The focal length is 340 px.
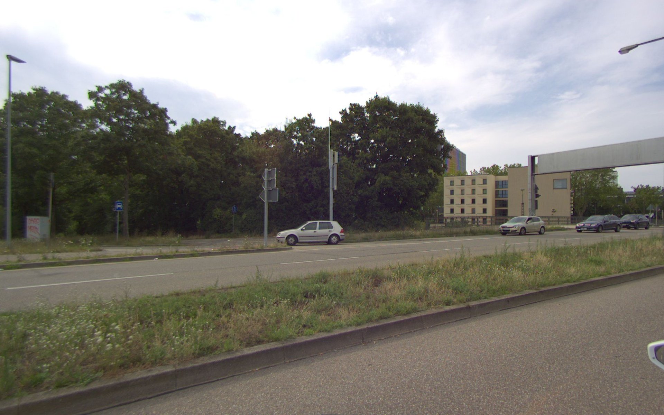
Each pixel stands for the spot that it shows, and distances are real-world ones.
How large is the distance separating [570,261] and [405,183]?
2108 cm

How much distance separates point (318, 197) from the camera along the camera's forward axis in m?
28.6

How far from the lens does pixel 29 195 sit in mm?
31839

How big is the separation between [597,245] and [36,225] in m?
36.7

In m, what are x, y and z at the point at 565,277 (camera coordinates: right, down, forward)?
(4.76, 1.34, 7.00)

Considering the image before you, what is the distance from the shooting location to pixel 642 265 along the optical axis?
29.7 feet

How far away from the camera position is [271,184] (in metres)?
15.0

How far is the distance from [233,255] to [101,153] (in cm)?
2140

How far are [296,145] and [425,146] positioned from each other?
11670 mm

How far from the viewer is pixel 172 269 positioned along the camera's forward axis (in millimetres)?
8451

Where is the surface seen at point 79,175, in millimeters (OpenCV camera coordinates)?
(-25195, -3257, 33552)

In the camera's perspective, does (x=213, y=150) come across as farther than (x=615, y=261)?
Yes

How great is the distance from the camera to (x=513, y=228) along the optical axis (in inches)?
1040

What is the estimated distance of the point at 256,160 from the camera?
30.8 m

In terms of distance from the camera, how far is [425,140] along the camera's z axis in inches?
1239

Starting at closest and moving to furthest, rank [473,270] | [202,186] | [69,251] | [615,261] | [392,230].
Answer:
[473,270]
[615,261]
[69,251]
[392,230]
[202,186]

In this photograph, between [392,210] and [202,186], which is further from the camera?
[392,210]

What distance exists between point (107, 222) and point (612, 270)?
4795 centimetres

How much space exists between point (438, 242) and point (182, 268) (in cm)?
1205

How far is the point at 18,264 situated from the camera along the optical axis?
9.60 m

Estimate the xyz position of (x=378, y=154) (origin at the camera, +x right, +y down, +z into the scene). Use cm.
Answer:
(464, -564, 3584)

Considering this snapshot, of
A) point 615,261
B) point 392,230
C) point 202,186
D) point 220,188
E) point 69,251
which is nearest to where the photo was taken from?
point 615,261

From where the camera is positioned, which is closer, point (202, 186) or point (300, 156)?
point (300, 156)
